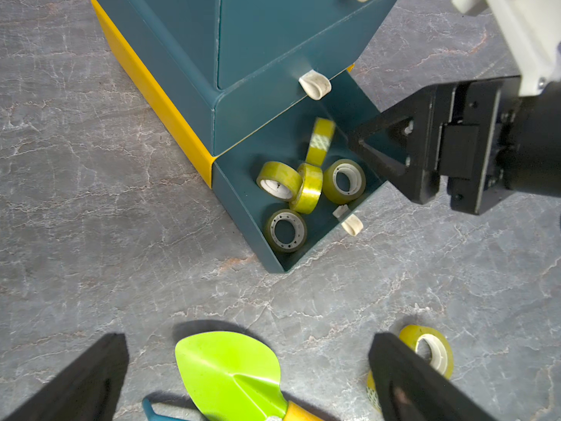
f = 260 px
Input: Is the yellow-green tape roll near column 277, row 180 to your left, gripper-wise? Return JSON.
Output: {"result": false}
Input: In gripper-forward terms, how far away is the bottom drawer near column 280, row 141 from the tips in centimeters? Roughly is fine. Return JSON.
Output: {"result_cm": 25}
Input: Would moving the gripper 34 cm in its pointing direction leave it still before the yellow-green tape roll near column 277, row 180? Return JSON.
Output: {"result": false}
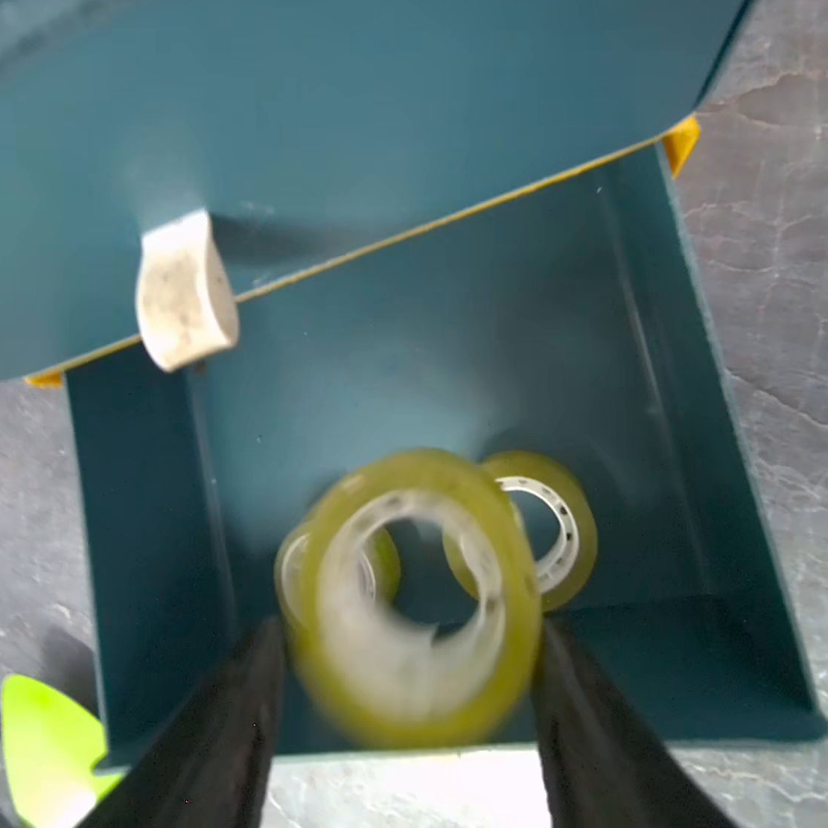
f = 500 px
Input: Is the pulled-out teal bottom drawer near column 519, row 330 to your left, gripper-wise? Return JSON.
Output: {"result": false}
Input: In gripper-forward terms, how far away is the pulled-out teal bottom drawer near column 519, row 330 from the tips in centimeters? Roughly is fine. Return JSON.
Output: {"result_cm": 10}
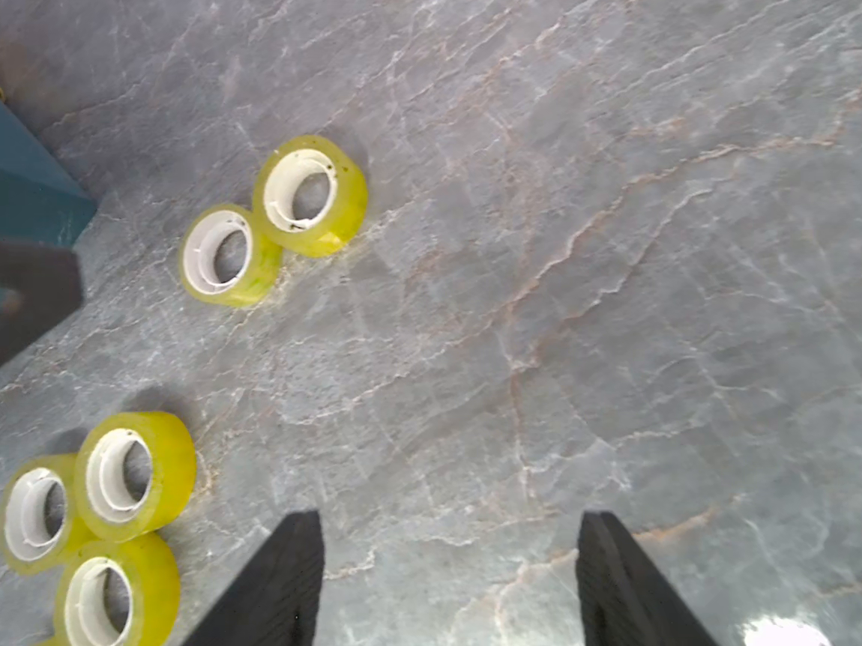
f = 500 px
Input: Is the roll near column 308, row 157 to your left, gripper-wise? Return JSON.
Output: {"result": true}
Input: In gripper-forward terms, how far away is the roll near column 308, row 157 from the tips in centimeters? Roughly is fine. Return JSON.
Output: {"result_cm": 16}
